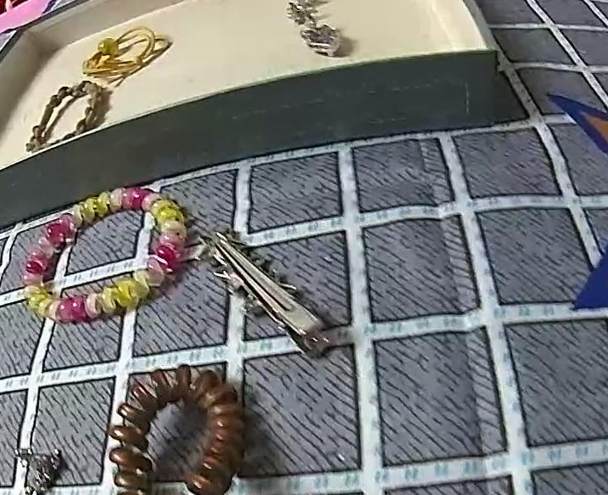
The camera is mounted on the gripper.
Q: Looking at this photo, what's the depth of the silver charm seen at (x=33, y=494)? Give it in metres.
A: The camera is 0.139 m from the silver charm seen at (x=33, y=494).
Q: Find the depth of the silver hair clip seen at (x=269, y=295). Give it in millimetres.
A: It's roughly 158 mm from the lens.
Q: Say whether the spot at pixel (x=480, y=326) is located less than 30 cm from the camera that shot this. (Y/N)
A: Y.
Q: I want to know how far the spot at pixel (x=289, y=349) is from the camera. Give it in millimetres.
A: Maybe 155 mm.
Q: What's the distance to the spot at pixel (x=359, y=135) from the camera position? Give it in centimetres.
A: It's roughly 20.4 cm from the lens.
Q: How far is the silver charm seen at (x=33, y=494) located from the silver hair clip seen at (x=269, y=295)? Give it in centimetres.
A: About 10.1 cm, straight-line.
